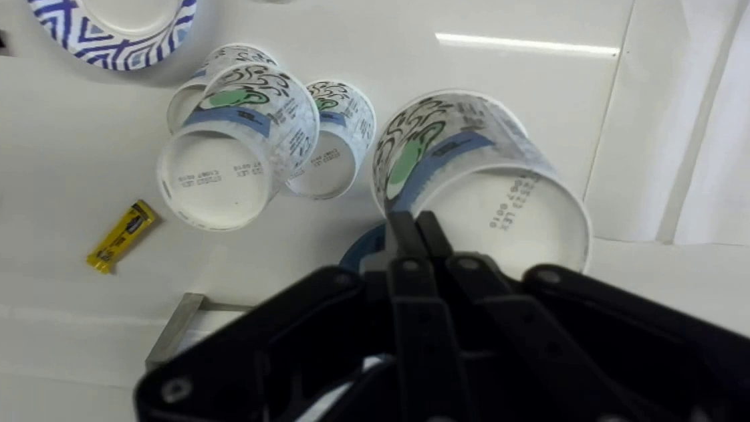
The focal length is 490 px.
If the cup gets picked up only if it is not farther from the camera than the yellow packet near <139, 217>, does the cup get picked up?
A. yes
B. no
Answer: A. yes
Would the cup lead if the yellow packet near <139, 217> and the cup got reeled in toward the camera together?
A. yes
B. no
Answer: A. yes
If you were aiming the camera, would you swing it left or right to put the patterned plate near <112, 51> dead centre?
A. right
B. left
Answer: B. left
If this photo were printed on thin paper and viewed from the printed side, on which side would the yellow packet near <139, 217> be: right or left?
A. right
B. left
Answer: B. left
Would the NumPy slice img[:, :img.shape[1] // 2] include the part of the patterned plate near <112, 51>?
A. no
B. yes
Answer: B. yes
